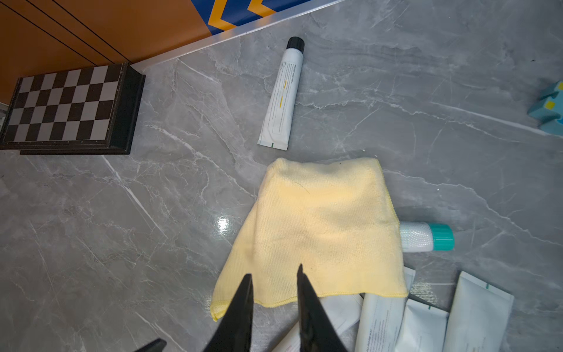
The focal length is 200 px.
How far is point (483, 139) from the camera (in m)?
0.25
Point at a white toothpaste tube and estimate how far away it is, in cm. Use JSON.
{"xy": [276, 126], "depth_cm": 30.5}
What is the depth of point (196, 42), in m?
0.40
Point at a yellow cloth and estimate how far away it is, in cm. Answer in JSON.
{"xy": [321, 220], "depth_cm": 24.7}
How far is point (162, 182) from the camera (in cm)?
34.8
